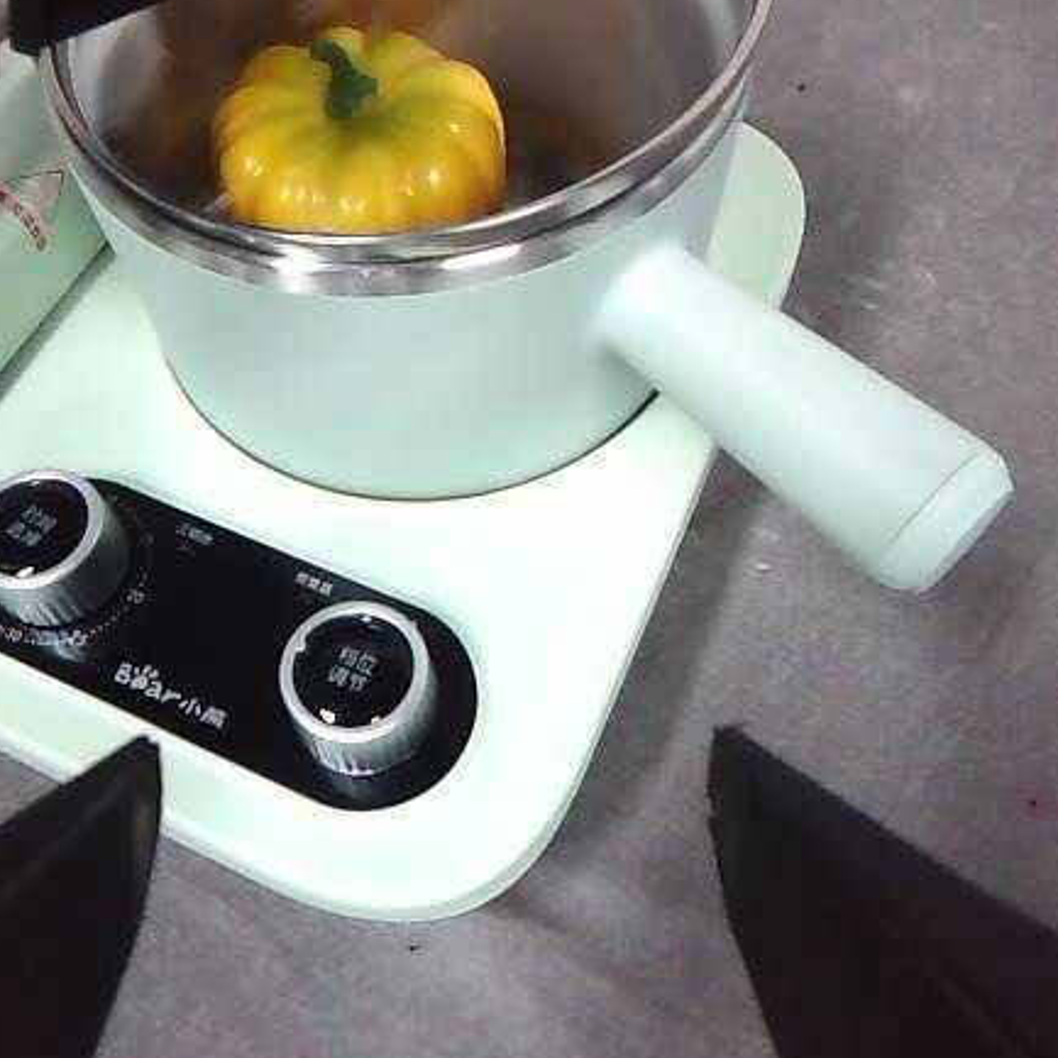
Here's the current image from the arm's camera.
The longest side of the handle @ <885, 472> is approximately 3.3 inches.
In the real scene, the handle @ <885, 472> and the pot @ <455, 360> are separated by 3.4 inches, point to point.
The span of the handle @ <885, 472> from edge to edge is 1.1 inches.
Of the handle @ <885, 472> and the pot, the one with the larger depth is the pot.
